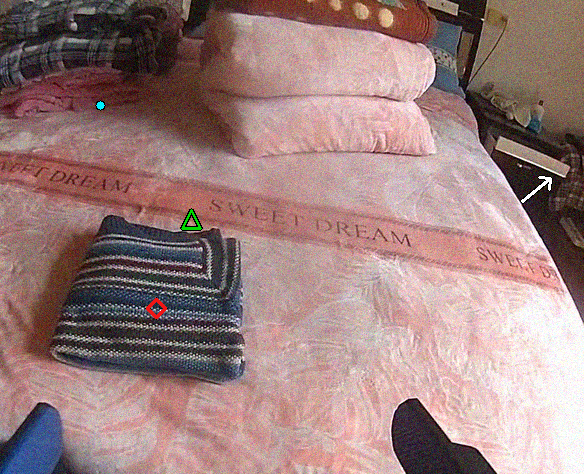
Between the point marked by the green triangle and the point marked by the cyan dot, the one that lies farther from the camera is the point marked by the cyan dot.
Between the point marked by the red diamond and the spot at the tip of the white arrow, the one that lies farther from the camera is the spot at the tip of the white arrow.
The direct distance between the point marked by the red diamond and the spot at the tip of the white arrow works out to 80.3 inches.
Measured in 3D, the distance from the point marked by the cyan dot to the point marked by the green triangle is 25.4 inches.
